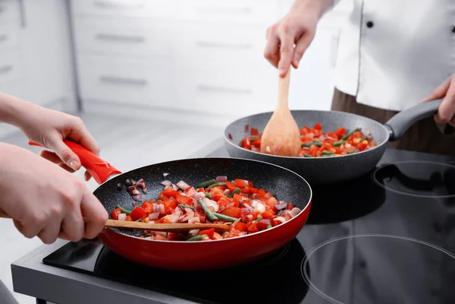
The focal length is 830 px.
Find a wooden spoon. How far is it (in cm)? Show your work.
Position in the image: (281, 127)
Edge pixels: (280, 155), (290, 68)
Size in pixels = √((290 - 280)² + (155 - 68)²) = 88 px
Physical size ≈ 14.1 cm
Depth = focal length × physical size / size in pixels = 830 × 14.1 / 88 = 133.0 cm
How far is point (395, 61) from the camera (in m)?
1.625
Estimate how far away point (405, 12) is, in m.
1.582
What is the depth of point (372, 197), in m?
1.246
